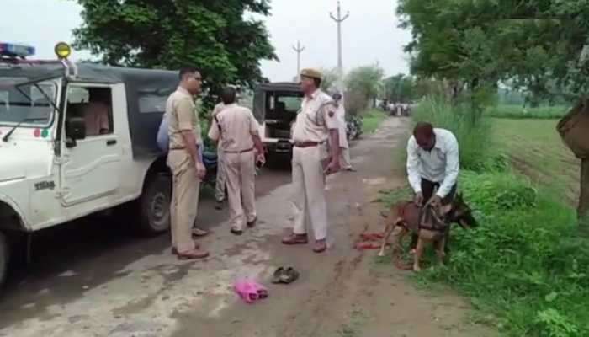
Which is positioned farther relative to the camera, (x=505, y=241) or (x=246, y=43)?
(x=246, y=43)

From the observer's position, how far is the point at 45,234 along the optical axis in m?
7.56

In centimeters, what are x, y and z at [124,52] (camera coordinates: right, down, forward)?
(-330, -224, 1220)

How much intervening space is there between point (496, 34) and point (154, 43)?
298 inches

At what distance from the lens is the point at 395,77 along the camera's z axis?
243 ft

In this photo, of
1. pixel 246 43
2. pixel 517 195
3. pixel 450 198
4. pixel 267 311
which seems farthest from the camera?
pixel 246 43

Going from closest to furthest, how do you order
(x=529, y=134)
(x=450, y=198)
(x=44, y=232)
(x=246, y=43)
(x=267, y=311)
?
1. (x=267, y=311)
2. (x=450, y=198)
3. (x=44, y=232)
4. (x=246, y=43)
5. (x=529, y=134)

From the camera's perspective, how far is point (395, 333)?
460 cm

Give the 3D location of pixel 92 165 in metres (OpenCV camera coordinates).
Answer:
(-1.99, -0.03, 6.19)

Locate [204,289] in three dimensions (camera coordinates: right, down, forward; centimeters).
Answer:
(-80, 107, 560)

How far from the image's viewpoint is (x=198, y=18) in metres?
11.5

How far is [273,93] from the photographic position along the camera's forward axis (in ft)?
48.7

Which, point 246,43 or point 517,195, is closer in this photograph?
point 517,195

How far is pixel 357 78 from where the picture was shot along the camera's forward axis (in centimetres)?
5284

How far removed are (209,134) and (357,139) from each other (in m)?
18.2

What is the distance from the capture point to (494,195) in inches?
357

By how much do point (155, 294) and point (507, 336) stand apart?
290 centimetres

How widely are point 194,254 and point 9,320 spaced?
2.08 m

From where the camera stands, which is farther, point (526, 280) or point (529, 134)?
point (529, 134)

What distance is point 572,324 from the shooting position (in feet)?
14.6

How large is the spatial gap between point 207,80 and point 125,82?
4848mm

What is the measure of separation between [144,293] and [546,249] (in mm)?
3862

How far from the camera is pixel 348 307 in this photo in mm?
5141
